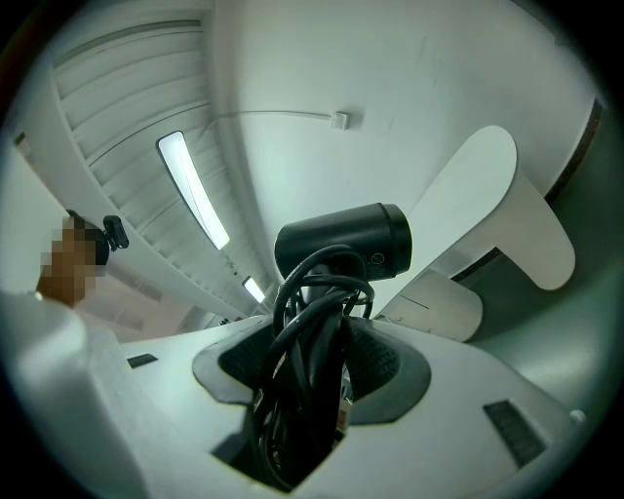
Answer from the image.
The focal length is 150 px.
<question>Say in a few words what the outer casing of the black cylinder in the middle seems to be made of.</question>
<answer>Smooth black plastic</answer>
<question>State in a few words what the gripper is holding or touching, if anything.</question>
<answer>A black cylinder-headed object with a cord</answer>
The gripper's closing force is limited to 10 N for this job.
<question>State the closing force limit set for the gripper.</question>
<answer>The gripper's closing force limit is 10 N.</answer>
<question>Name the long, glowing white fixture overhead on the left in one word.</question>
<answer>Light</answer>
<question>the point at (x=328, y=323) or the hair dryer seen at (x=346, y=240) nearer to camera</question>
<answer>The point at (x=328, y=323).</answer>
